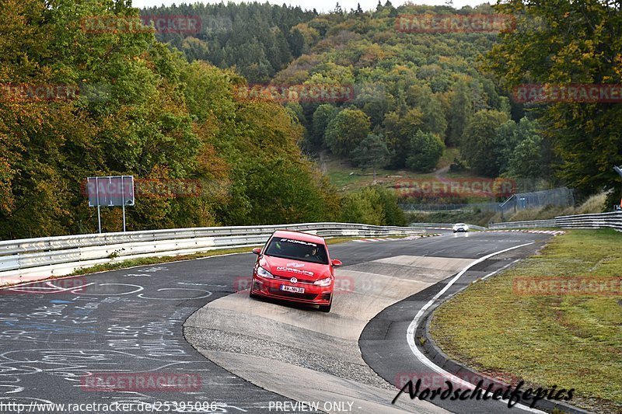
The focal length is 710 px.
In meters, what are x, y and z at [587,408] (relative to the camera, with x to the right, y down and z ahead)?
(3.17, 2.31, 8.10)

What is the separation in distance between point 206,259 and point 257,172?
3718cm

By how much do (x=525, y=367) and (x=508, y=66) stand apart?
34219 millimetres

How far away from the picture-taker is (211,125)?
5641 centimetres

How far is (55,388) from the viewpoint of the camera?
7.61 meters

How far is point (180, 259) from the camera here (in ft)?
81.9

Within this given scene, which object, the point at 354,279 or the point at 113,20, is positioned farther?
the point at 113,20

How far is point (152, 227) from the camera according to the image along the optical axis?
41750 millimetres

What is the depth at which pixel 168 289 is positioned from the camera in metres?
17.2

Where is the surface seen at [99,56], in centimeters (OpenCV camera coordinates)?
(-1085, -775, 3625)

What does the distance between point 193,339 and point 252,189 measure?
168 ft

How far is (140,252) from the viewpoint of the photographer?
2367 centimetres

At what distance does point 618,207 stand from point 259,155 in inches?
1273

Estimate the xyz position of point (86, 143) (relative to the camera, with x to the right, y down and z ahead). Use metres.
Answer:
(-10.98, -3.12, 34.53)

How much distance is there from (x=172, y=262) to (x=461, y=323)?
12035 mm

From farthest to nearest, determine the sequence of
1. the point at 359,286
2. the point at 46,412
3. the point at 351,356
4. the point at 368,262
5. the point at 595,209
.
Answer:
the point at 595,209 → the point at 368,262 → the point at 359,286 → the point at 351,356 → the point at 46,412

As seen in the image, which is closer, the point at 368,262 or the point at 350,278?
the point at 350,278

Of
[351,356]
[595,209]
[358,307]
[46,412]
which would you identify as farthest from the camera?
[595,209]

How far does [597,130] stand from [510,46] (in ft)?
25.1

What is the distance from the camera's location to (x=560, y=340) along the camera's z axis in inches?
469

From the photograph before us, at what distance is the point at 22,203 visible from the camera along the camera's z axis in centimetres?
3241

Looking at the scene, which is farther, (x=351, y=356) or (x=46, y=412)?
(x=351, y=356)

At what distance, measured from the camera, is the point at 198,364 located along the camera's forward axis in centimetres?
934
